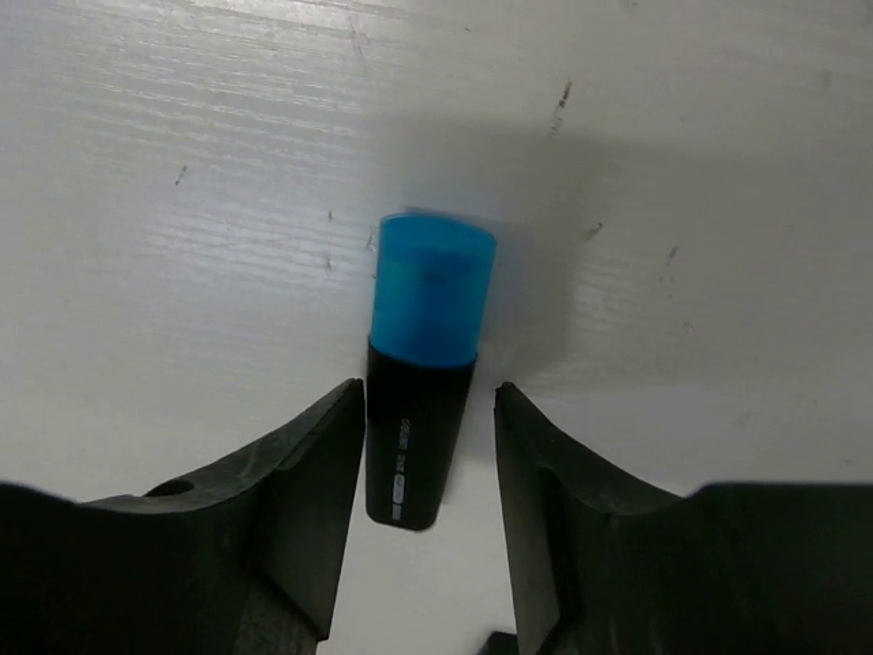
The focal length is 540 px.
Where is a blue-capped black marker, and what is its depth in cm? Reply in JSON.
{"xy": [434, 258], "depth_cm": 11.5}
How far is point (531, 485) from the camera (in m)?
0.081
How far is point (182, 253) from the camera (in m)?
0.134
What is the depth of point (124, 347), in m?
0.153
